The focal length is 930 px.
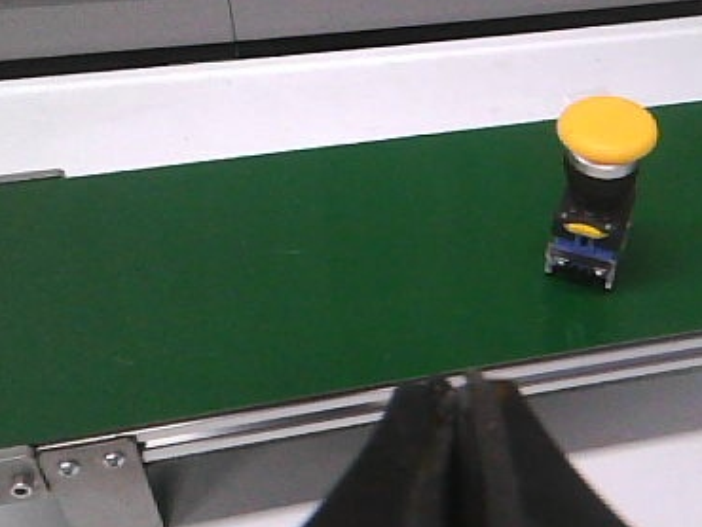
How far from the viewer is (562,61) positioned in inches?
24.87

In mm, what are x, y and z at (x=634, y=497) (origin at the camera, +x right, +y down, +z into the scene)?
(122, 101, 397)

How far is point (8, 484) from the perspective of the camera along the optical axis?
35.3 cm

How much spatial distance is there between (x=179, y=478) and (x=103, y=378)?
7.2cm

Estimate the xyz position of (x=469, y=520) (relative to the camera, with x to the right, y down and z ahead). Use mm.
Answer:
(13, 29, 105)

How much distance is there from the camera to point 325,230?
0.422 m

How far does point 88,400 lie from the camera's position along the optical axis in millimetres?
361

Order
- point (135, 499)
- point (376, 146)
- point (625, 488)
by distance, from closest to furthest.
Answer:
point (135, 499)
point (625, 488)
point (376, 146)

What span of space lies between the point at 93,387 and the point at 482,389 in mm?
283

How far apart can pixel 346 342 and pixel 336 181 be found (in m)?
0.101

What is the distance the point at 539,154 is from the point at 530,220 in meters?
0.050

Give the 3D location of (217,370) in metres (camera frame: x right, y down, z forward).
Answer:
(-0.051, 0.041, 0.368)

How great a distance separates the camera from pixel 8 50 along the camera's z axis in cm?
62.7

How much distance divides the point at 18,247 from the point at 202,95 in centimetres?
22.2

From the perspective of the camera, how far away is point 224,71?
2.084 ft

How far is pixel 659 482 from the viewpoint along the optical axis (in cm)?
40.1

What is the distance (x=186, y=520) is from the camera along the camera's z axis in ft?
1.327

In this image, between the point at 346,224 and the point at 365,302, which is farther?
the point at 346,224

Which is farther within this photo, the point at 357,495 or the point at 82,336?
the point at 82,336

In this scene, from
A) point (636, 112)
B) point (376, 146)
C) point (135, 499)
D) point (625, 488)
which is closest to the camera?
point (636, 112)

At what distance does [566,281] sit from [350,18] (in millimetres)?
320

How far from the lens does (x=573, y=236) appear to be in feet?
1.219

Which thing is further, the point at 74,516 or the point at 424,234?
the point at 424,234
